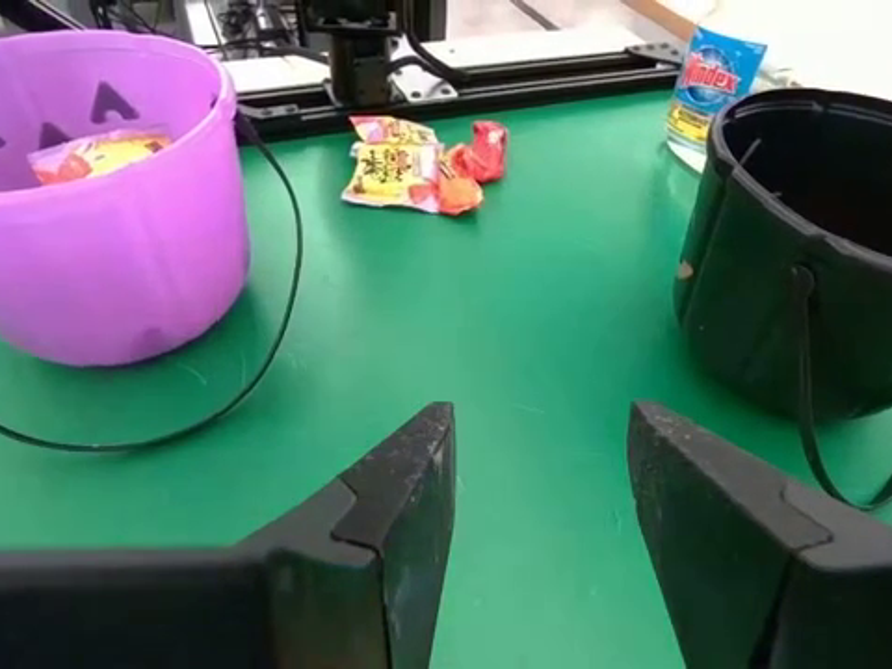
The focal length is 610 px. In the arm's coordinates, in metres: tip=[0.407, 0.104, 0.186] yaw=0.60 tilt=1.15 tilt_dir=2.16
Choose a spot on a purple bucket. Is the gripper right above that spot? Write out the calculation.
Purple bucket: pixel (67, 196)
Where the gripper would land: below the picture
Error right in the picture ≈ -0.181 m
Error up in the picture ≈ 0.149 m
Picture right, in the arm's axes = (cos(yaw), sin(yaw)) = (cos(0.60), sin(0.60)) = (0.825, 0.565)
Picture up, in the arm's axes = (-sin(yaw), cos(yaw)) = (-0.565, 0.825)
Move = error right · picture right + error up · picture up = -0.181 · (0.825, 0.565) + 0.149 · (-0.565, 0.825) = (-0.234, 0.021) m
Goal = tip + move = (0.407, 0.104) + (-0.234, 0.021) = (0.173, 0.125) m
Length of the move = √((-0.234)² + 0.021²) = 0.235 m
Lined up (within 0.02 m)? 0.235 ≥ 0.02, so no
